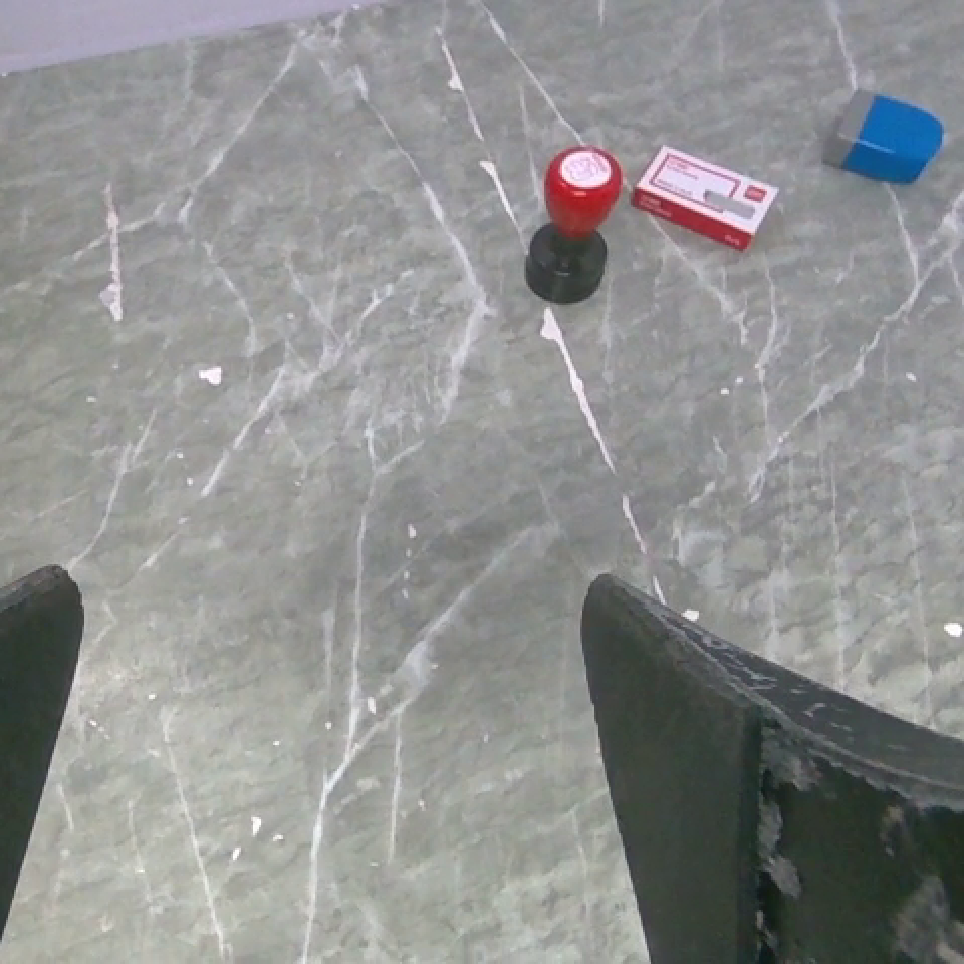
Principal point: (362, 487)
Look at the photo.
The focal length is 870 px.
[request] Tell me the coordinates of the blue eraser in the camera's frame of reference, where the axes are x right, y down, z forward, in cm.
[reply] (28.9, -19.4, 47.2)
